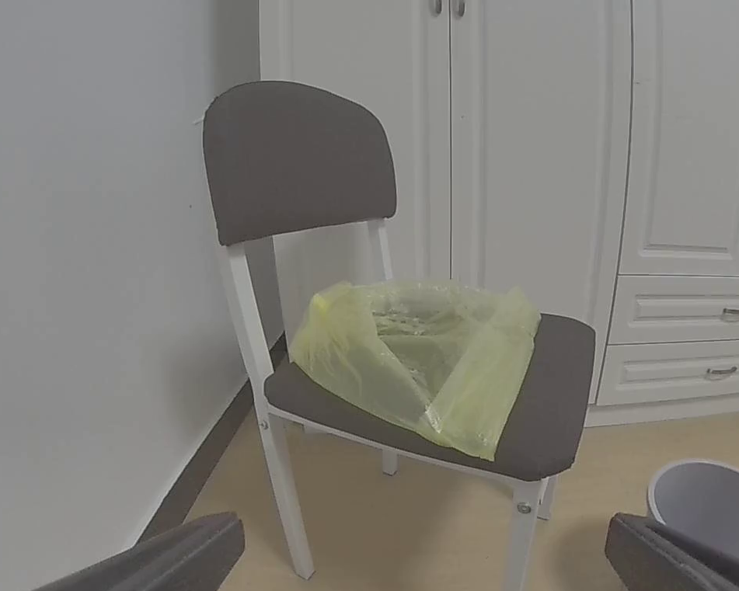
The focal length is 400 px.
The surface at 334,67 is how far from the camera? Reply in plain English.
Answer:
I'd say 778 millimetres.
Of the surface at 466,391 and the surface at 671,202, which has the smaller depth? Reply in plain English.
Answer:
I'd say the surface at 466,391.
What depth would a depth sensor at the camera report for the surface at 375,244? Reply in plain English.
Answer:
I'd estimate 755 millimetres.
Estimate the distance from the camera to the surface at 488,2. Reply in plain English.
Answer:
About 698 millimetres from the camera.
